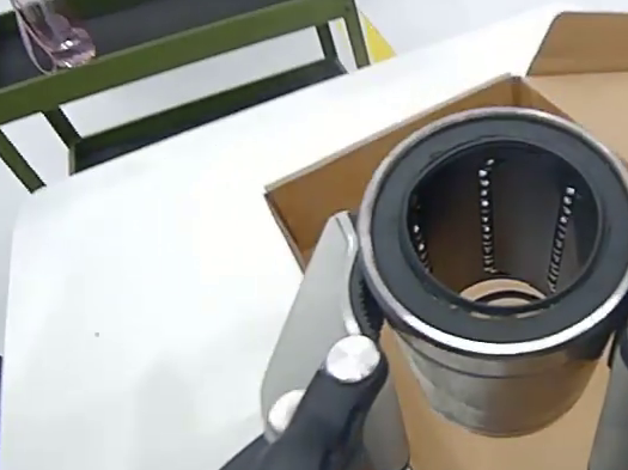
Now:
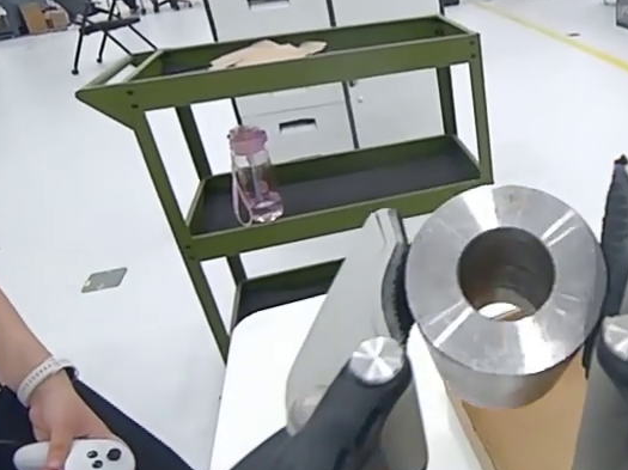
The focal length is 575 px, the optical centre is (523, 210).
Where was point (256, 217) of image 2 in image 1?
[61, 61]
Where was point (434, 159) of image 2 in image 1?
out of view
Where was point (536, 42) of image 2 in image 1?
out of view
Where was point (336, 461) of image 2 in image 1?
on the gripper
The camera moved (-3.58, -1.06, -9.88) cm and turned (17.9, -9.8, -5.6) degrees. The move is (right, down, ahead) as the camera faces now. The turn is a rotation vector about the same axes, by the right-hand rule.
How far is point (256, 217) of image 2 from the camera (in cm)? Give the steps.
In image 1: (61, 61)
Lens distortion: too large to triangulate
Depth ≈ 123.3 cm
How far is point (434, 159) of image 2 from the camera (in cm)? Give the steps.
In image 1: out of view, so can't triangulate
Depth ≈ 146.8 cm
